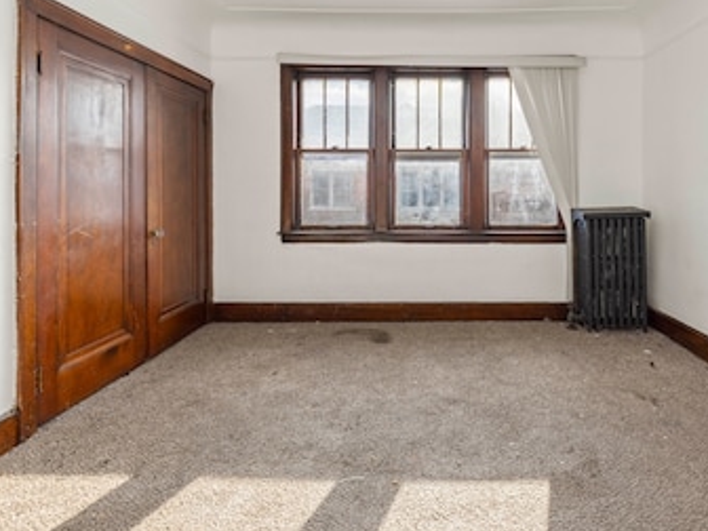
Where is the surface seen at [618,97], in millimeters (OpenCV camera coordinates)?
(2277, -1424, 4004)

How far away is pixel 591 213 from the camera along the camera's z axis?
385cm

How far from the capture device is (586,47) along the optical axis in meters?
3.96

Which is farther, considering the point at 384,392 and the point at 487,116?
the point at 487,116

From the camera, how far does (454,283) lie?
178 inches

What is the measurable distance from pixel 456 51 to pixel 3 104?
3.07 m

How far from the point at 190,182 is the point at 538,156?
2.86 meters

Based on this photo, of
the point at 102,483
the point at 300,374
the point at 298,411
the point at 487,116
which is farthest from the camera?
the point at 487,116

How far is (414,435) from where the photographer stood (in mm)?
2576

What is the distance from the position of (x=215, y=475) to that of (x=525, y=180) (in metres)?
3.33

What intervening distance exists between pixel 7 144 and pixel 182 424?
1521 mm

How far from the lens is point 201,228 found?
462 centimetres

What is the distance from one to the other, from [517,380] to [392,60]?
2775 mm

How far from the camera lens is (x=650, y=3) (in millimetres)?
3375

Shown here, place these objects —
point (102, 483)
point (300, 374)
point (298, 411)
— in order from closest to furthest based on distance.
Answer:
1. point (102, 483)
2. point (298, 411)
3. point (300, 374)

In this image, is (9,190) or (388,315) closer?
(9,190)

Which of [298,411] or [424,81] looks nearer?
[298,411]

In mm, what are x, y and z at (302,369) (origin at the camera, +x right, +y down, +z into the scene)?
(-273, 641, 3584)

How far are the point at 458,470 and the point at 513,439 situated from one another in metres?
0.38

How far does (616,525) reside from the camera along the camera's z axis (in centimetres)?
176

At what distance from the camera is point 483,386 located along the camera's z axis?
10.1ft

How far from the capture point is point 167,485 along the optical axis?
2.33 m

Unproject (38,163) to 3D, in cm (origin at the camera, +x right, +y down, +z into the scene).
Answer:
(-144, -51, 277)
